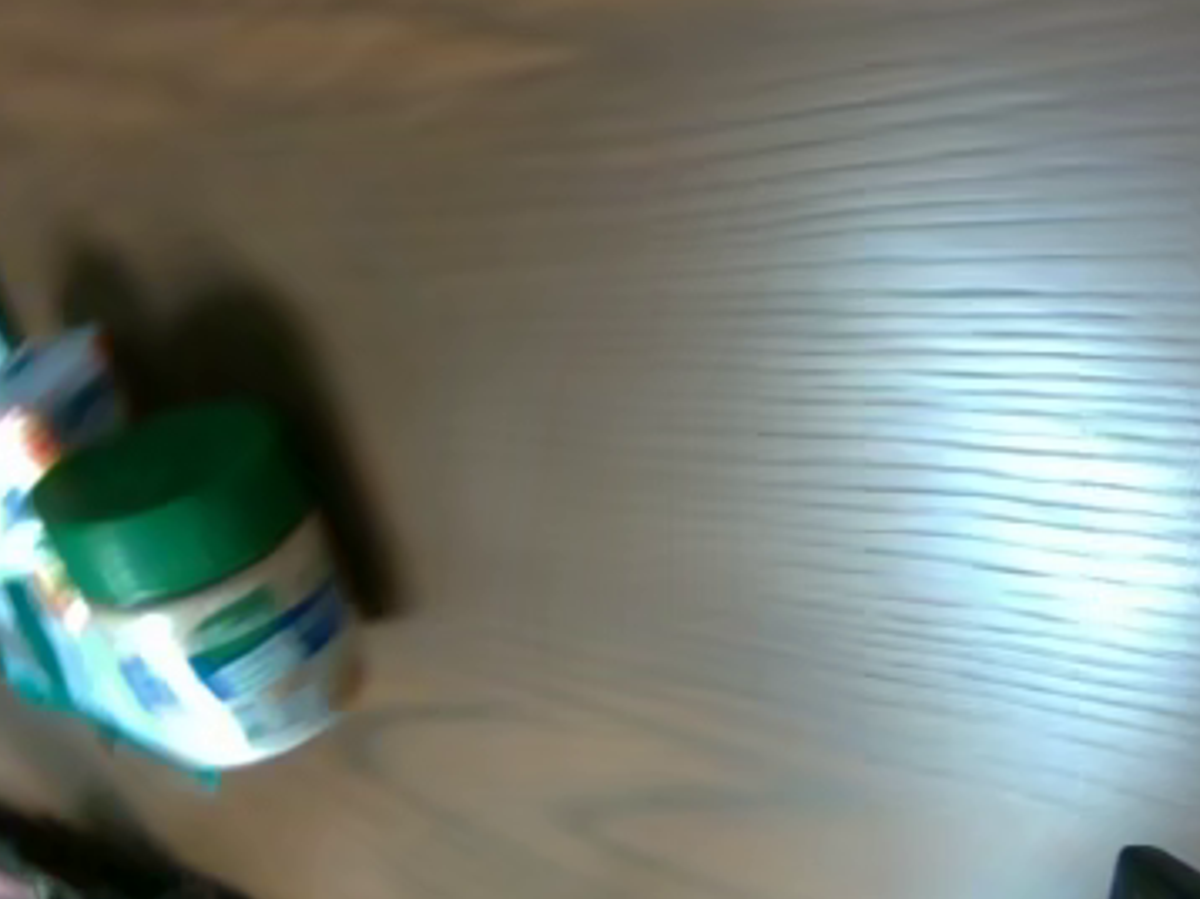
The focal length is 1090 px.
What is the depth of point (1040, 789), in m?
0.24
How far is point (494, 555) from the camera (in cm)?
29.1
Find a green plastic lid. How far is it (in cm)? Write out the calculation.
Position in the image: (169, 501)
Edge pixels: (57, 554), (289, 456)
Span in pixels = sqrt((289 - 57)^2 + (554 - 456)^2) = 252 px
Physical span: about 6.0 cm
Distance = focal length * physical span / span in pixels = 1090 * 6.0 / 252 = 26.0 cm
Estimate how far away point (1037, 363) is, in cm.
18.5
